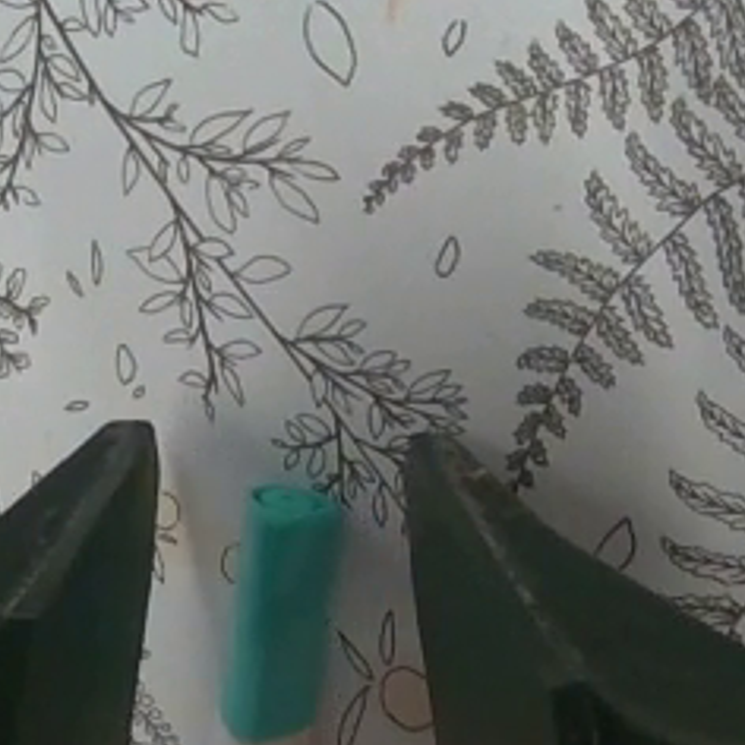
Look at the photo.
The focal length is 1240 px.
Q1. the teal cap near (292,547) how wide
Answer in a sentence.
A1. The estimated width of the teal cap near (292,547) is 12 mm.

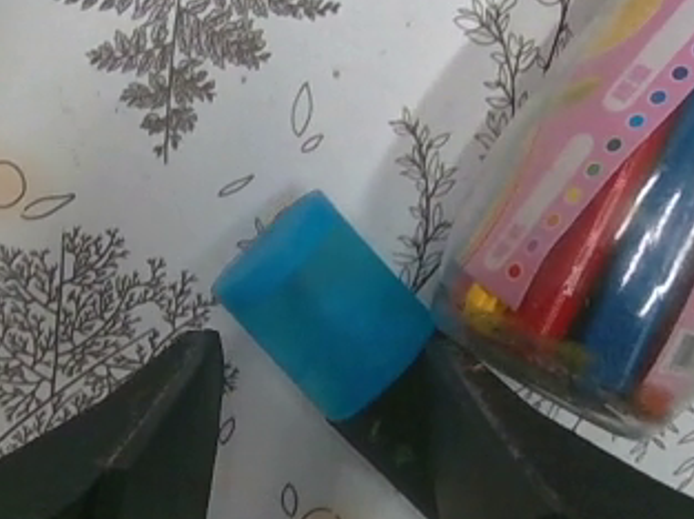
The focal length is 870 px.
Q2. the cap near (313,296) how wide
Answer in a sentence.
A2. The estimated width of the cap near (313,296) is 34 mm.

